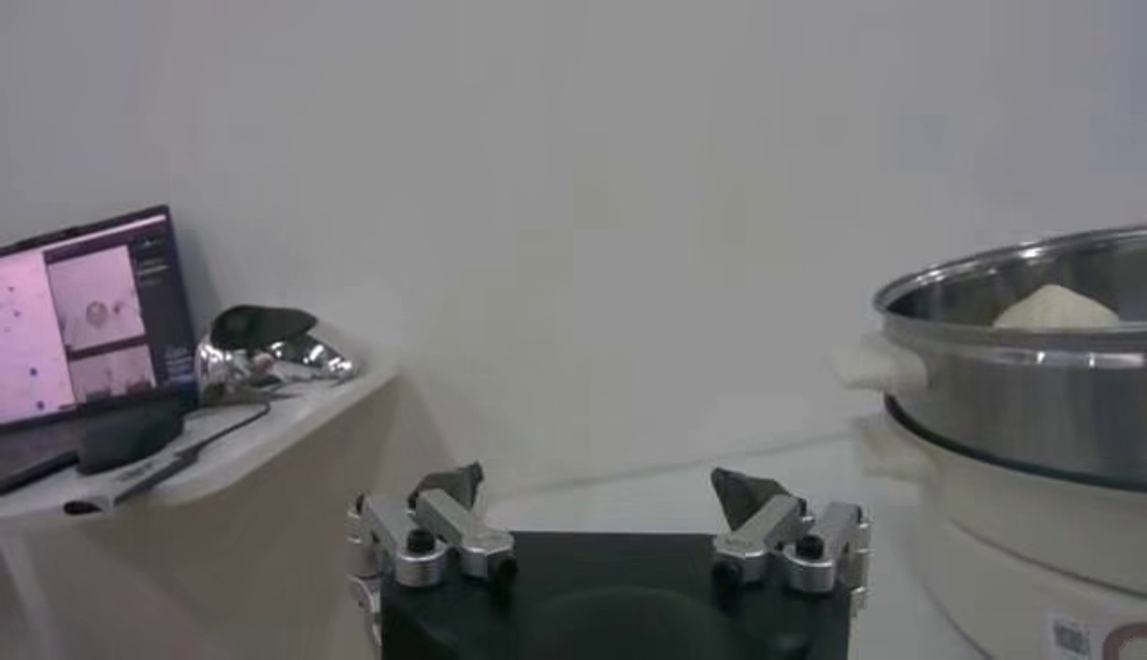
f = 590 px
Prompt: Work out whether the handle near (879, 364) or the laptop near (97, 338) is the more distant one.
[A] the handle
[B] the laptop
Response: [B] the laptop

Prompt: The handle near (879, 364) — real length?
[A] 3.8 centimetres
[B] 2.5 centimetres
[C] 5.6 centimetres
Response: [C] 5.6 centimetres

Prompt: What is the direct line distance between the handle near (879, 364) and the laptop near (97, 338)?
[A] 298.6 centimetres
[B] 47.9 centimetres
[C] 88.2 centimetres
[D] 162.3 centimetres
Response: [C] 88.2 centimetres

